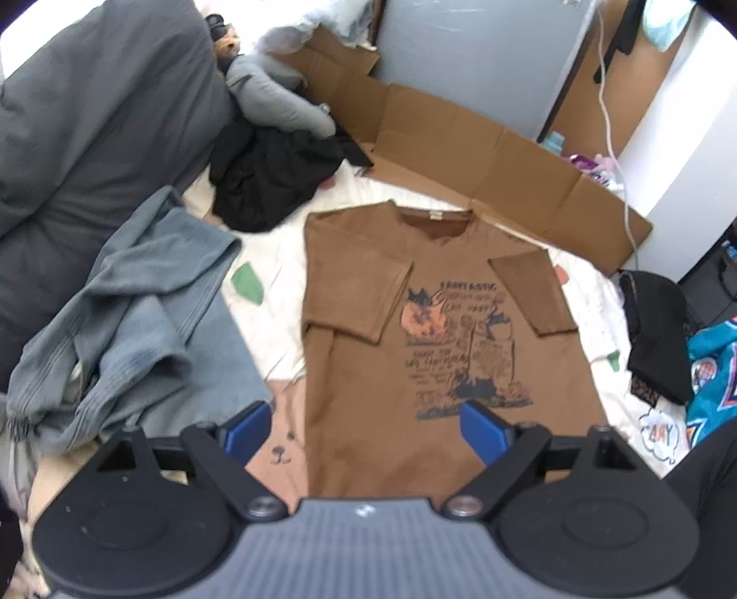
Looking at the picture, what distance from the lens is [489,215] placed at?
2.475 feet

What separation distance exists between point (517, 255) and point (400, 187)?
0.299 meters

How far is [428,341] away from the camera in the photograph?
1.679 feet

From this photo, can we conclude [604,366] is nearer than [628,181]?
Yes

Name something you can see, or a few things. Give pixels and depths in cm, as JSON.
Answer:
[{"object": "bed", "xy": [281, 295], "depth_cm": 50.1}, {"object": "T-shirt", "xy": [428, 322], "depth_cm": 53.0}, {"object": "crumpled garment", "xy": [134, 317], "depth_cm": 36.5}, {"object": "neck pillow", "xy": [276, 101], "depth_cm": 53.1}]

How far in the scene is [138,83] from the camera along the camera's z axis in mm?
335

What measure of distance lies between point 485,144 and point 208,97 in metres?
0.602

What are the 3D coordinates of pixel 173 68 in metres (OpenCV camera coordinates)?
(-0.321, -0.433, 0.382)

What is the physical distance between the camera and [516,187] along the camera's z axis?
71.2 centimetres

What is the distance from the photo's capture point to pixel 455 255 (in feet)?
2.059

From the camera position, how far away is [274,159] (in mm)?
564

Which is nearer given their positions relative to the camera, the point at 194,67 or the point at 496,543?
the point at 496,543

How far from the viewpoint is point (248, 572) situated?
0.041 meters

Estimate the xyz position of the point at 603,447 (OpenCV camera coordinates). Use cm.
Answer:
(7.1, 3.6, 7.9)

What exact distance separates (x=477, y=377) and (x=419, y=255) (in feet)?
0.799

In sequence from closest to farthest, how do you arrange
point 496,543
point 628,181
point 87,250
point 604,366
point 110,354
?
point 496,543 < point 110,354 < point 87,250 < point 604,366 < point 628,181

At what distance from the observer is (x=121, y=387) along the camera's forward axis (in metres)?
0.291

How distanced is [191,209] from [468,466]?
24.87 inches
